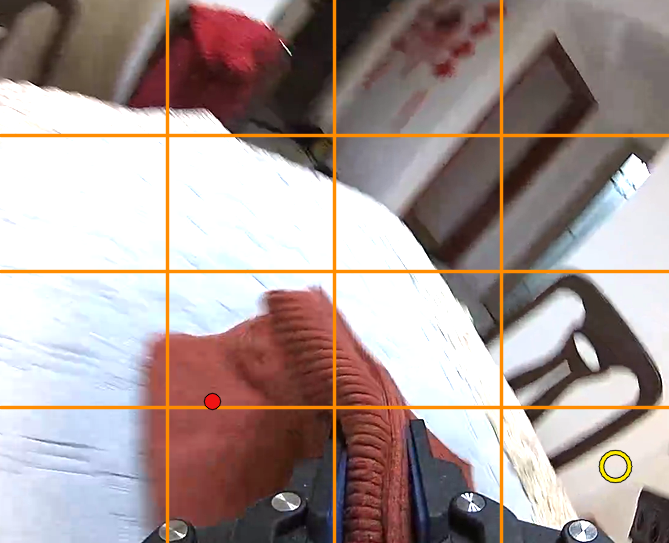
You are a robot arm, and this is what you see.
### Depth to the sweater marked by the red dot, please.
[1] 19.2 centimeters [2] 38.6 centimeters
[1]

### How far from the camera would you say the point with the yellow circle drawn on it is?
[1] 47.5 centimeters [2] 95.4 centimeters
[2]

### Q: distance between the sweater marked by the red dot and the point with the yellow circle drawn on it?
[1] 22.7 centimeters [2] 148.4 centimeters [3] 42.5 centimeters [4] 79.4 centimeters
[2]

